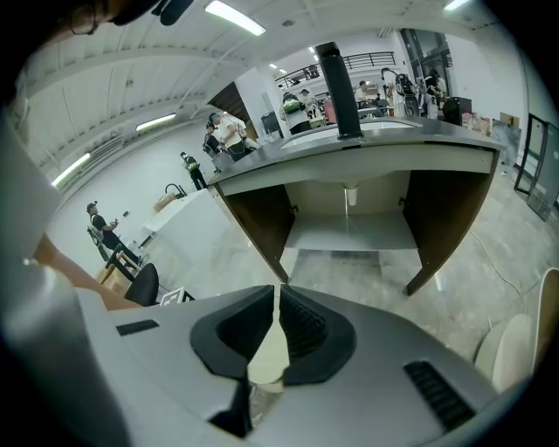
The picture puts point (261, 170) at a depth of 12.2 inches.
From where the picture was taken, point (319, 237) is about 30.1 inches away.
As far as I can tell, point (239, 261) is 46.8 inches from the camera.
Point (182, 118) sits 131.0 inches from the camera.
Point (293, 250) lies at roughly 41.0 inches from the camera.
